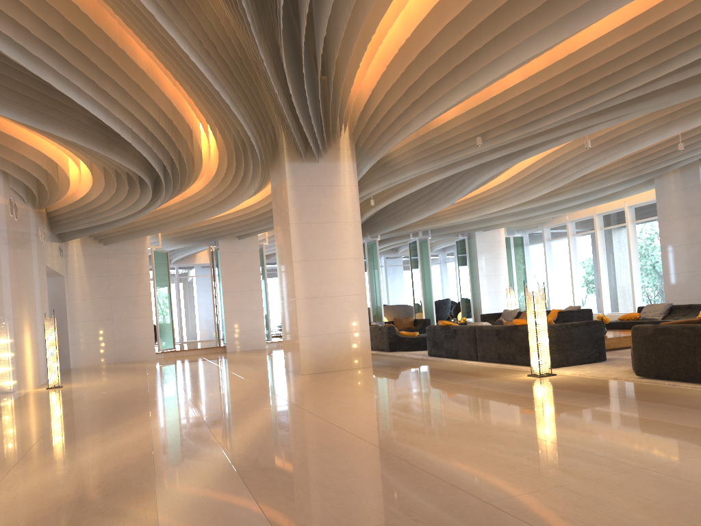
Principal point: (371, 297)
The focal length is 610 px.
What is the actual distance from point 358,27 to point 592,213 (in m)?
15.5

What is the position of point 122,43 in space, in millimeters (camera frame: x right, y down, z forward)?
(-2621, -2674, 6381)

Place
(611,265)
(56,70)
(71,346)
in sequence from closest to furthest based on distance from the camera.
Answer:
(56,70), (71,346), (611,265)

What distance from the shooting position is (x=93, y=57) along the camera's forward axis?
20.5 feet

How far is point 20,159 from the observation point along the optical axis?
989 cm

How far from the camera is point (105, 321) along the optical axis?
59.1 ft

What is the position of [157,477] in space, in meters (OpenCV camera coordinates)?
(-1.40, 1.17, 3.97)

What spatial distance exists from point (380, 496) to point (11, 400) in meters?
8.49

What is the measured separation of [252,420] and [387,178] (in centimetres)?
744

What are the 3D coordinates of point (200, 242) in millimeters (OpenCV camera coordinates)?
(-5436, -1782, 19344)

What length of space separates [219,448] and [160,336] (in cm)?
1493

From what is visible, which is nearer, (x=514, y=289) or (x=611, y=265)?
(x=611, y=265)

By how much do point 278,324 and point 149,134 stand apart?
18.9 meters

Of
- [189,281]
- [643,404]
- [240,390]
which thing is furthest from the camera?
[189,281]

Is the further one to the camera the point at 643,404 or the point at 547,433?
the point at 643,404

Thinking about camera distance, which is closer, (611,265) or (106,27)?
(106,27)

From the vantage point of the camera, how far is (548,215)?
1957 centimetres

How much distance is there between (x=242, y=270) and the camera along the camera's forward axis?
19208 mm

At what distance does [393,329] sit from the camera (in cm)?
1331

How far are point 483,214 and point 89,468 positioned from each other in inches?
592

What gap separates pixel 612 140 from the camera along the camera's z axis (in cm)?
1135

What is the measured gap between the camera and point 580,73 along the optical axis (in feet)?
25.5

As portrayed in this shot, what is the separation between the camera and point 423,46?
22.2 feet
